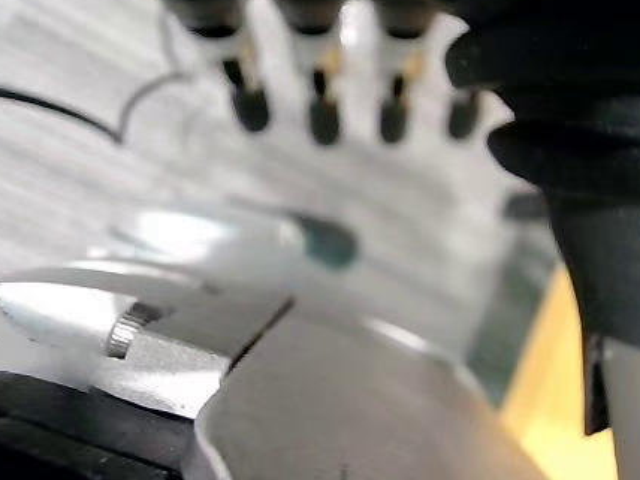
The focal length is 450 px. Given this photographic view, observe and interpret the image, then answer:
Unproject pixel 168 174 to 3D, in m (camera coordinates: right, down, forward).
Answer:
(-0.166, -0.074, 0.507)

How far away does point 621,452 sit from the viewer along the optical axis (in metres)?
0.068

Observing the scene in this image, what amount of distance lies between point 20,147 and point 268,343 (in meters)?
0.484

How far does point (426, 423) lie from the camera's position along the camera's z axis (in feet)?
0.324

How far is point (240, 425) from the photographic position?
7.9 centimetres

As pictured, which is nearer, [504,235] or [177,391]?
[177,391]

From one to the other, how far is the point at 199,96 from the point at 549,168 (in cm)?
50.4

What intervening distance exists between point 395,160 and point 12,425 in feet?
1.743

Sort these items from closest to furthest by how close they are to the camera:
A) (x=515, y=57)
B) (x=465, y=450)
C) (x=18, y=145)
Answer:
(x=515, y=57) → (x=465, y=450) → (x=18, y=145)

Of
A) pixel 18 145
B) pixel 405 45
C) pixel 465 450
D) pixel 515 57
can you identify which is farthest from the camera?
pixel 18 145

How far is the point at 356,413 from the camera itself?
92 millimetres

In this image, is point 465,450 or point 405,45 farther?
point 405,45

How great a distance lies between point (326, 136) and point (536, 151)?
0.505 feet

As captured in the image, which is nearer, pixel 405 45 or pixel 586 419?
pixel 586 419

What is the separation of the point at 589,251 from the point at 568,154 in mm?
14

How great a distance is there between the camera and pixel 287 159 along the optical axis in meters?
0.531

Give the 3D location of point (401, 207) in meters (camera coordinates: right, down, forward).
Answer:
(0.105, -0.042, 0.565)

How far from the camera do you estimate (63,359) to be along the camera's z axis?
106 millimetres

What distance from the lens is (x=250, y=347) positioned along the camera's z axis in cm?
10.4

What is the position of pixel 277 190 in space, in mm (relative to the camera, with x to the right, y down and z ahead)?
(-48, -59, 529)

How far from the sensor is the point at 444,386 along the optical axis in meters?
0.130

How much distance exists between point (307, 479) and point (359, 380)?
0.036 metres

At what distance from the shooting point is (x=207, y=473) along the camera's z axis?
73 millimetres
